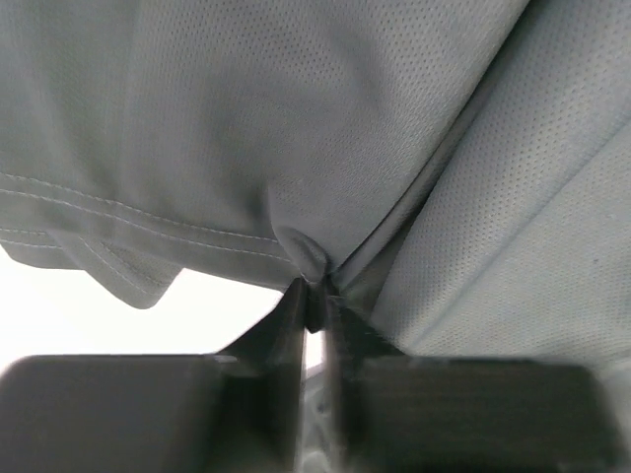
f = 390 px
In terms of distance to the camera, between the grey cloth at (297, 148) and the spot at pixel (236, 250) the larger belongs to the spot at pixel (236, 250).
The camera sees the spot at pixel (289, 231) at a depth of 13.3 cm.
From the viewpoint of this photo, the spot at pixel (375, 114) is 10.2 cm away.
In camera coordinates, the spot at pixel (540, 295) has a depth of 12.3 cm.
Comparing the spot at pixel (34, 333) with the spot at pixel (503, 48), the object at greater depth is the spot at pixel (34, 333).
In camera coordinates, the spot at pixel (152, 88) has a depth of 11.7 cm.
